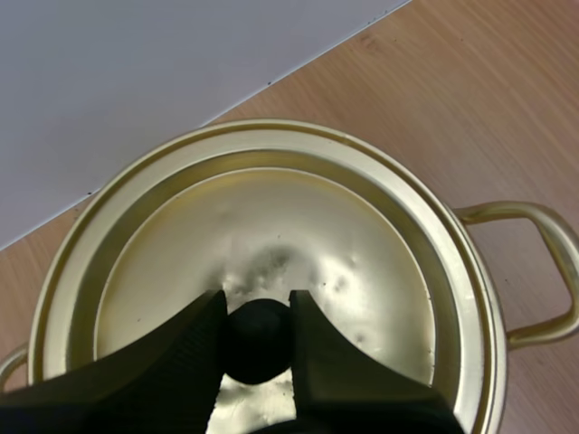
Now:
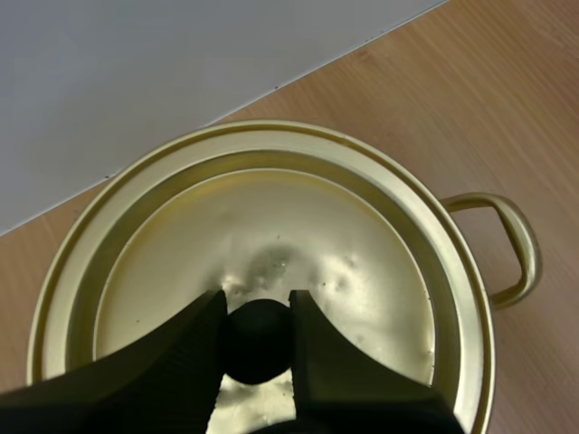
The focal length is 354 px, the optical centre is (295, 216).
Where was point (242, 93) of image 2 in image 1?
[230, 91]
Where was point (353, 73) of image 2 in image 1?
[355, 61]
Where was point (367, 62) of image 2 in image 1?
[371, 48]
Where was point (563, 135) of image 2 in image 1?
out of view
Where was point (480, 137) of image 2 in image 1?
[505, 126]
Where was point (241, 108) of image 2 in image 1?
[231, 108]
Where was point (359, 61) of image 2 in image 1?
[362, 47]
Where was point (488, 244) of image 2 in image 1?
[518, 250]
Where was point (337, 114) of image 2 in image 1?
[339, 108]
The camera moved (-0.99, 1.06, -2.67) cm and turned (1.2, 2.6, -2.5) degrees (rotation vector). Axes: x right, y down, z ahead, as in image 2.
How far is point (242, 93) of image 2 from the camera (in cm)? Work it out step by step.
Same point in image 1: (230, 91)
Lens distortion: small
Without the rotation = (230, 91) rotated by (-1.2, -2.6, 2.5) degrees = (219, 95)
Shift in x = 219 - 242 = -23 px
Pixels from centre = 219 - 295 = -76 px
Depth = (focal length * move right - pixels from centre * move ahead) / shift = (354 * (-0.99) - (-76) * (-2.67)) / (-23) = (-350.46 - 202.92) / (-23) = -553.38 / (-23) = 24.1 cm
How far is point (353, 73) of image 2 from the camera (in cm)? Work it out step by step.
Same point in image 1: (355, 61)
Lens distortion: small
Without the rotation = (355, 61) rotated by (-1.2, -2.6, 2.5) degrees = (345, 73)
Shift in x = 345 - 353 = -8 px, too small to triangulate
Depth ~ 26.5 cm
